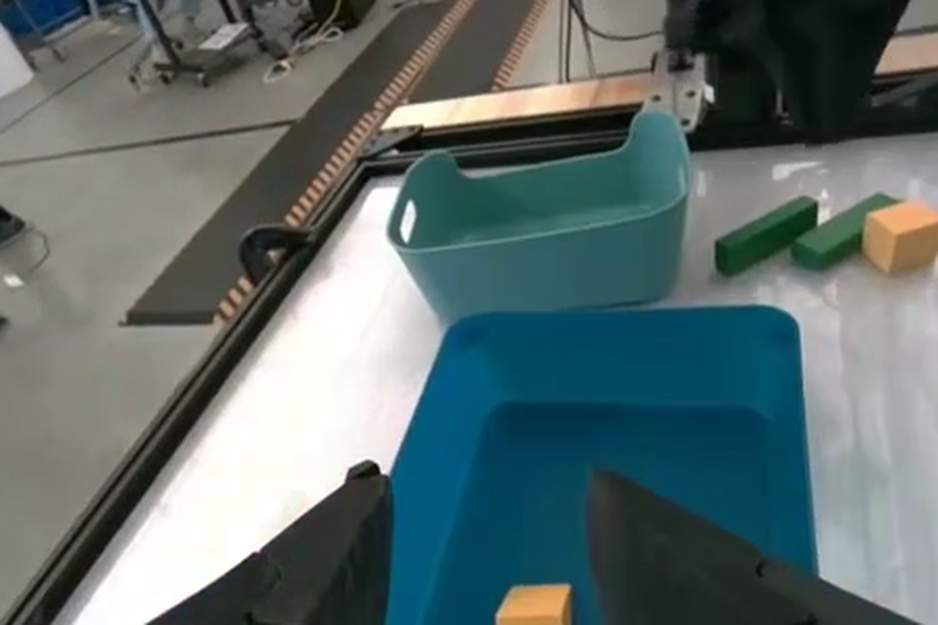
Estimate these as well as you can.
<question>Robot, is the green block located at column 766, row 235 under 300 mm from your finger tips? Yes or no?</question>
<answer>no</answer>
